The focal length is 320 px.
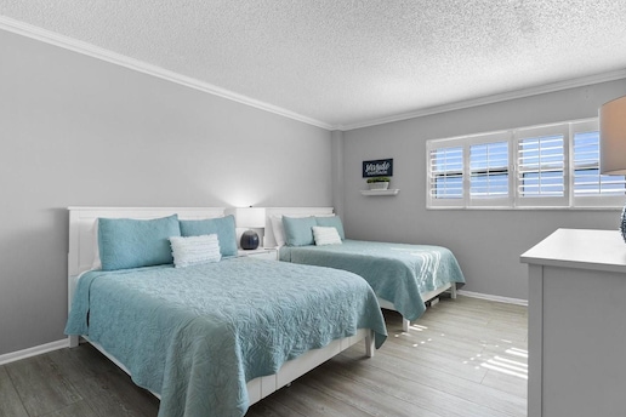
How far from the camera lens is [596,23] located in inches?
91.1

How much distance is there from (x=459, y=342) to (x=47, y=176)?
3.68 meters

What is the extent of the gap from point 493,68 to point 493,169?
4.28 ft

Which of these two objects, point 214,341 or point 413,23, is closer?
point 214,341

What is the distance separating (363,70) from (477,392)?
9.54 ft

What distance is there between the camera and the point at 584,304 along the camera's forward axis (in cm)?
79

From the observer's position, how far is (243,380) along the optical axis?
146 centimetres

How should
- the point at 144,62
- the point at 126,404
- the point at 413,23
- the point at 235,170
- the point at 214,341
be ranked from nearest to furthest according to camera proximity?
the point at 214,341, the point at 126,404, the point at 413,23, the point at 144,62, the point at 235,170

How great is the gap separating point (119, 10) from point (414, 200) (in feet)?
12.6

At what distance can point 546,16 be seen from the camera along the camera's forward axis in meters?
2.25

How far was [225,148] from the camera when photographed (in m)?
3.99

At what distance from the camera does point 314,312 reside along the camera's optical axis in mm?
1939

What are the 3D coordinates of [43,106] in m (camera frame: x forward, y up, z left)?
(2.75, 0.82, 2.16)

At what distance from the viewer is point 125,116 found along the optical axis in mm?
3190

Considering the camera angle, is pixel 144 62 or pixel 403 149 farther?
pixel 403 149

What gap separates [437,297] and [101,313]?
3427 mm

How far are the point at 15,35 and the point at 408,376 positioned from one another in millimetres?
3861

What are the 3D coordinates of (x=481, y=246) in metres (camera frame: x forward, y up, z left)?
(3.99, -0.49, -2.14)

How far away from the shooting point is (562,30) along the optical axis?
242 cm

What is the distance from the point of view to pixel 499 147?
3.90m

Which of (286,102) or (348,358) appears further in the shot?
(286,102)

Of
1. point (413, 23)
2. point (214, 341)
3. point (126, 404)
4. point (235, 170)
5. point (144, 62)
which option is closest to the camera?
point (214, 341)

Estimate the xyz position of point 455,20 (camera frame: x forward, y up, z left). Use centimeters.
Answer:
(234, 140, -106)
